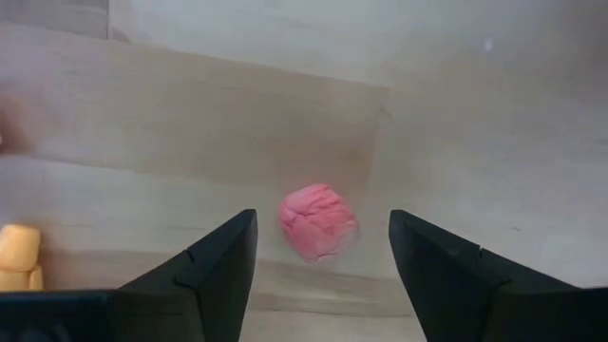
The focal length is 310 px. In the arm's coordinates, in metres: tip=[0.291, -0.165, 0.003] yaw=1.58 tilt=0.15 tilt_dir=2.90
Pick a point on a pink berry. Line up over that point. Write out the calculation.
Pink berry: at (318, 221)
Going straight down, the gripper lands at: (332, 223)
Gap right in the image: about -0.006 m
Gap up in the image: about 0.005 m
Image right, in the arm's axes = (cos(yaw), sin(yaw)) = (cos(1.58), sin(1.58)) = (-0.009, 1.000)
Image up, in the arm's axes = (-sin(yaw), cos(yaw)) = (-1.000, -0.009)
Move = gap right * image right + gap up * image up = -0.006 * (-0.009, 1.000) + 0.005 * (-1.000, -0.009) = (-0.005, -0.006) m
Goal = tip + move = (0.291, -0.165) + (-0.005, -0.006) = (0.286, -0.171) m
Length of the move = sqrt((-0.005)^2 + (-0.006)^2) = 0.008 m
Lined up before moving (within 0.02 m)? 0.008 < 0.02, so yes
